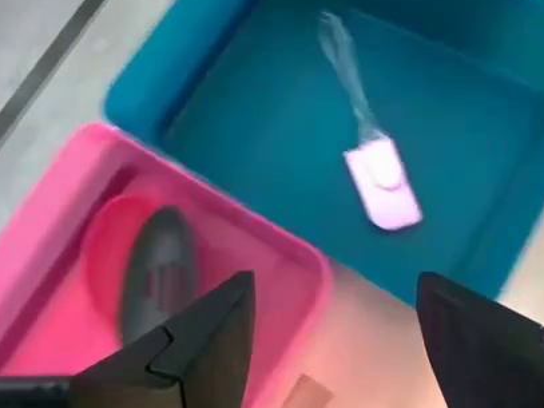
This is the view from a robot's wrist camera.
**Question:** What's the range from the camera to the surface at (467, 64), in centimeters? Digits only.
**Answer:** 29.6

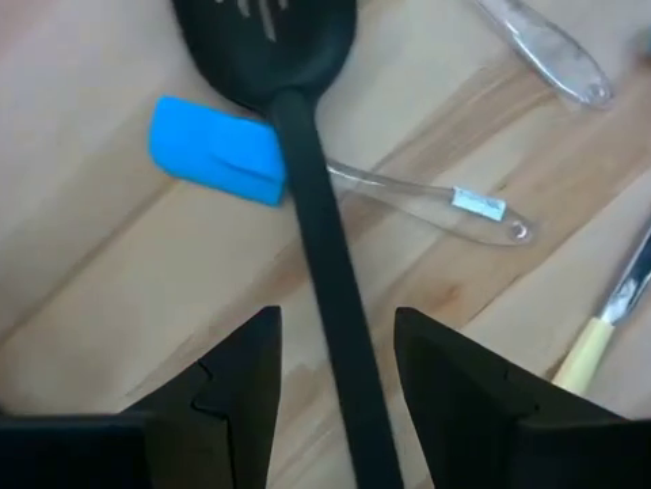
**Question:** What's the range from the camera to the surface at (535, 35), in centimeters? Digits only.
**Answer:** 19.7

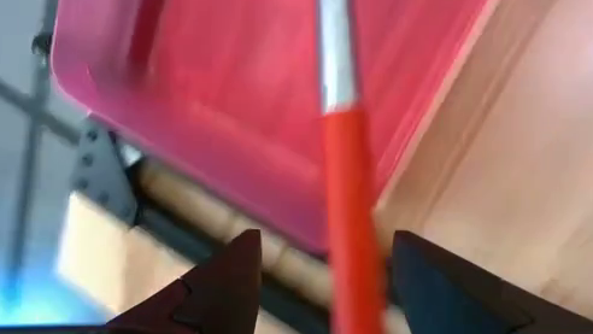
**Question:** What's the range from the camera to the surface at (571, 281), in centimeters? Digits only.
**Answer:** 20.0

